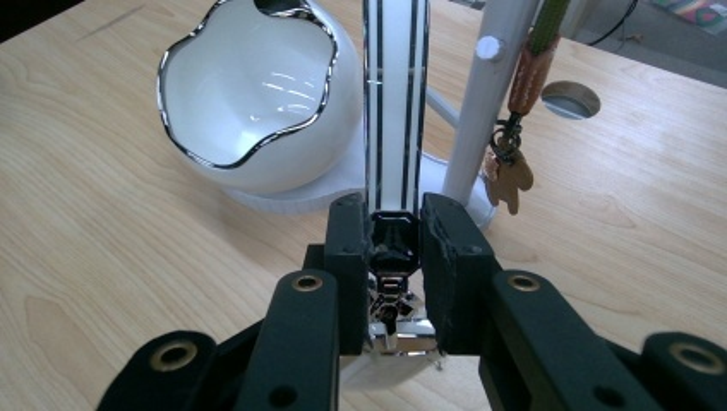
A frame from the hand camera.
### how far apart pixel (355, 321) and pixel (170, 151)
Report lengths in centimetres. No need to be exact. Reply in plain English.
approx 30 cm

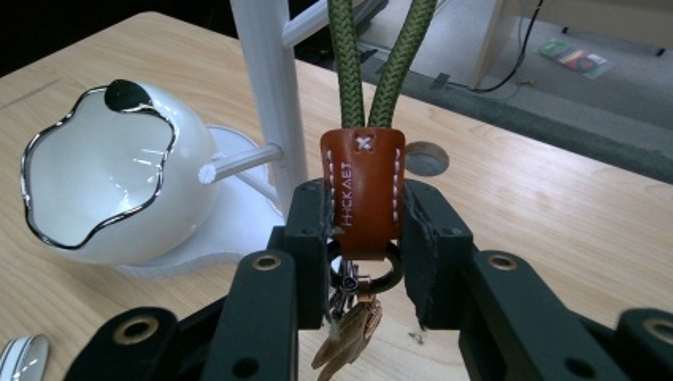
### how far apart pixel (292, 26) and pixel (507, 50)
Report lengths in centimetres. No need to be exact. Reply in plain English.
approx 175 cm

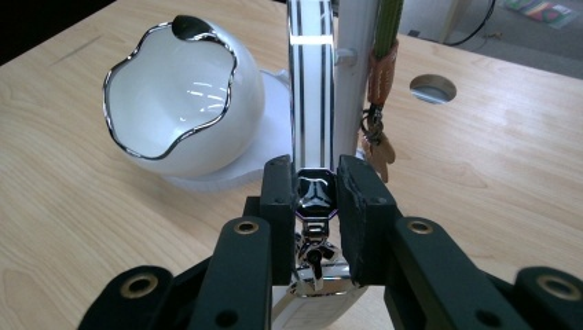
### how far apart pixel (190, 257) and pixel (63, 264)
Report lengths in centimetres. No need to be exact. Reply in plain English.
approx 11 cm

